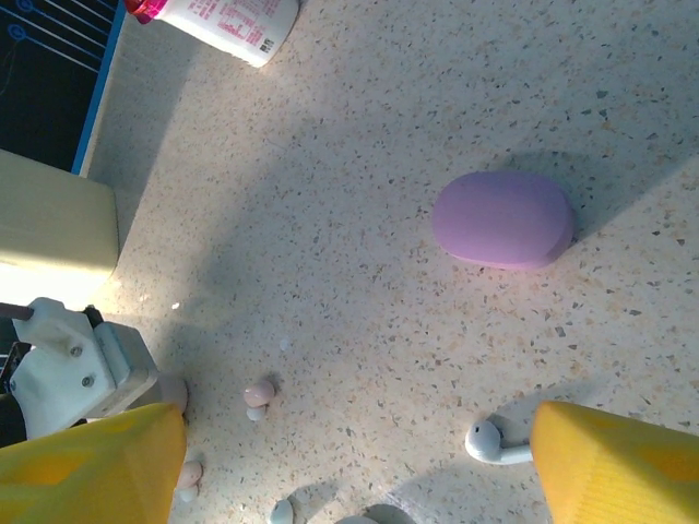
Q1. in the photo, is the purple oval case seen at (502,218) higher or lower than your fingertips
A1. In the photo, the purple oval case seen at (502,218) appears higher than the fingertips.

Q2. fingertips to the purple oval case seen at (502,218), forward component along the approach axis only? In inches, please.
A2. Estimated 4.0 inches.

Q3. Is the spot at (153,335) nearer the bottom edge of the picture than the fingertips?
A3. No.

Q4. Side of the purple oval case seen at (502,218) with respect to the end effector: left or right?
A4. For the purple oval case seen at (502,218), it's right.

